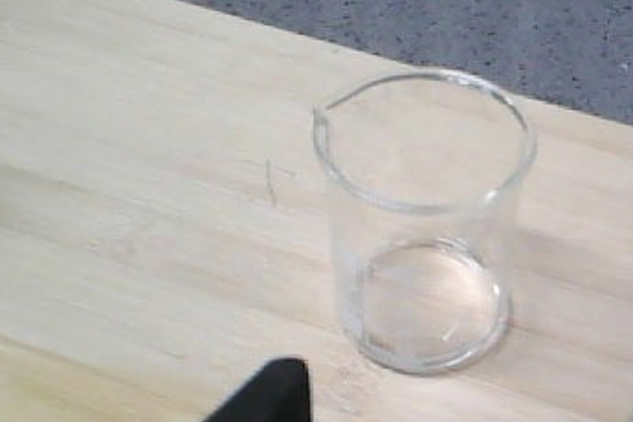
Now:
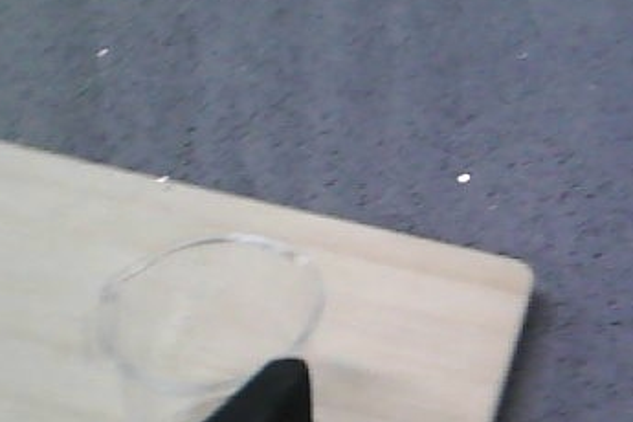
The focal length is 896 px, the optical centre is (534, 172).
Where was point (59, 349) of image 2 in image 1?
[243, 193]
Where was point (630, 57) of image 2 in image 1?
out of view
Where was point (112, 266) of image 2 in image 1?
[288, 120]
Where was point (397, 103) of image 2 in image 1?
out of view
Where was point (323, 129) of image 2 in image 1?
[479, 11]
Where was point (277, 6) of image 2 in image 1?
out of view
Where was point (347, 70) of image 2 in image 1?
out of view
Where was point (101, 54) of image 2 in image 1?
out of view
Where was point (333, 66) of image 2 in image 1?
out of view
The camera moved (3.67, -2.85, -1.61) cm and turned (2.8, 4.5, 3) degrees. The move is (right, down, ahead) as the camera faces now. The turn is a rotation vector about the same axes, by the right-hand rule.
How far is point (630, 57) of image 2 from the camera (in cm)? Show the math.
Match in image 1: out of view, so can't triangulate
Depth ≈ 48.4 cm
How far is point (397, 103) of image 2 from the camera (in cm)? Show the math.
Match in image 1: out of view, so can't triangulate
Depth ≈ 42.2 cm
